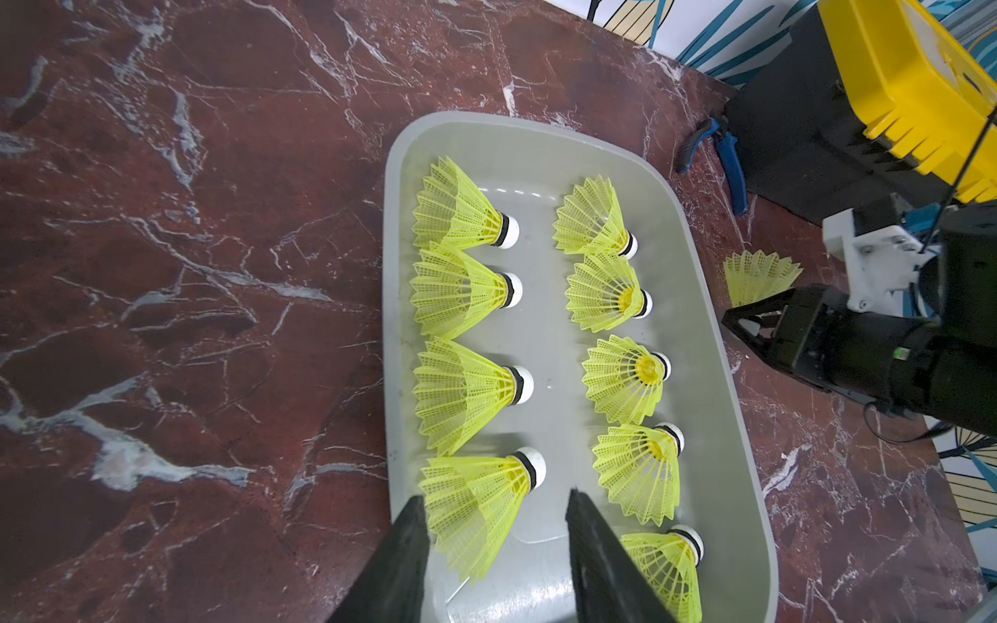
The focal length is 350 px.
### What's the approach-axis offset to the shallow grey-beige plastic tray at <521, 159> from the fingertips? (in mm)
242 mm

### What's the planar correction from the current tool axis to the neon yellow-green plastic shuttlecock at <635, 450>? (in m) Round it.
right: 0.11 m / down: 0.13 m

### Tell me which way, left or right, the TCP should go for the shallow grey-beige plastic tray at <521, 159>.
right

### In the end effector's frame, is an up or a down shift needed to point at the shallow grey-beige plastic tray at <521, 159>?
up

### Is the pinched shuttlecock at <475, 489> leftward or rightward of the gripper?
left

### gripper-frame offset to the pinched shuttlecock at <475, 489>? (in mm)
left: 11 mm / down: 73 mm / forward: 61 mm

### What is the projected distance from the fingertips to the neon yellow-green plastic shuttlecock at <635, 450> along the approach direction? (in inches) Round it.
5 in

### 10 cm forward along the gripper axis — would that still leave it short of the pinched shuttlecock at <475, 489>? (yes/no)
no

